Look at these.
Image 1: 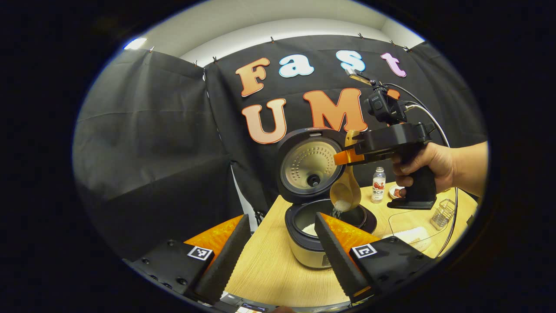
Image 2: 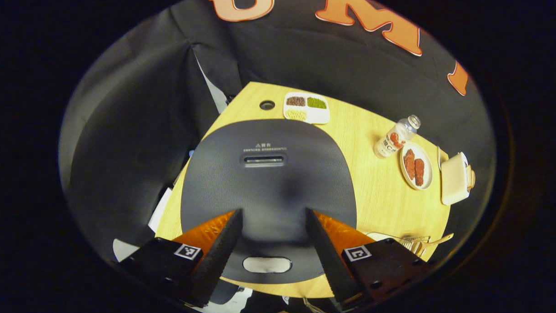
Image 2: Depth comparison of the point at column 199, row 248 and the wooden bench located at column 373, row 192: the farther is the wooden bench located at column 373, row 192.
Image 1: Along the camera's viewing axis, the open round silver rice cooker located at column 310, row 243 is 24.5 cm out.
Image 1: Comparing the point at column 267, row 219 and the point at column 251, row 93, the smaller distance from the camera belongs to the point at column 267, row 219.
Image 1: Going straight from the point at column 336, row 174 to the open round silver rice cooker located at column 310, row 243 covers 26.5 cm.
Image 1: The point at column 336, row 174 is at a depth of 42.5 cm.
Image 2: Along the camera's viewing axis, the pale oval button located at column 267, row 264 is 13.2 cm out.
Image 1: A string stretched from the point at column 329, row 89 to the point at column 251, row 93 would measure 51.7 cm.
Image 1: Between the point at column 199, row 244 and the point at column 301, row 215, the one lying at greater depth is the point at column 301, row 215.
